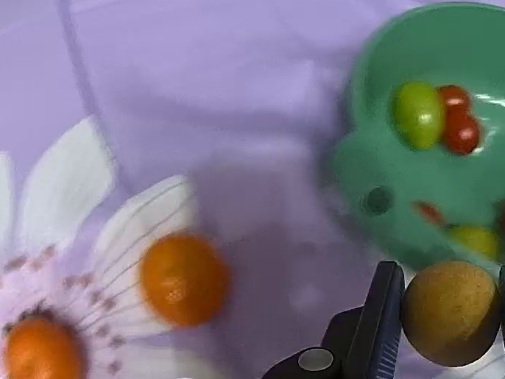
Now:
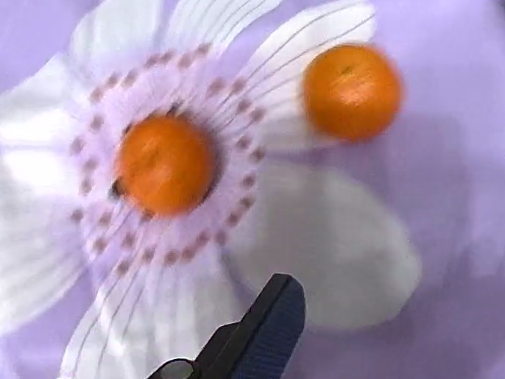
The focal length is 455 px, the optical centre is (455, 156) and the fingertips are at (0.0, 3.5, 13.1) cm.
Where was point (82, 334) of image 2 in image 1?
out of view
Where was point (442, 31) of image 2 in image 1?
[263, 197]
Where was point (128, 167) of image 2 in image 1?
[13, 373]
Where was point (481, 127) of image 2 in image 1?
[306, 297]
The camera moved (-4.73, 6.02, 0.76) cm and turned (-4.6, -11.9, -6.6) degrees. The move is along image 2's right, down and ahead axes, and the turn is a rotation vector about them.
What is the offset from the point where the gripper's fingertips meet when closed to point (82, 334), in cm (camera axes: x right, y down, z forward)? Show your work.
In image 1: out of view, so can't triangulate
Depth ~ 12.6 cm
Right of the camera ~ -15.0 cm
Down from the camera ~ 7.1 cm
From the fingertips = (right, down, depth) - fingertips = (-15.0, 7.1, 12.6) - (0.0, 3.5, 13.1) = (-15.0, 3.6, -0.5) cm
Between the fingers? no
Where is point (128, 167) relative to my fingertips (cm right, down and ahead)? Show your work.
In image 1: (13, 373)
Lens distortion: too large to triangulate
Depth ~ 14.7 cm
Right of the camera ~ -13.0 cm
Down from the camera ~ 0.4 cm
From the fingertips = (right, down, depth) - fingertips = (-13.0, 0.4, 14.7) - (0.0, 3.5, 13.1) = (-13.0, -3.1, 1.6) cm
Between the fingers? no
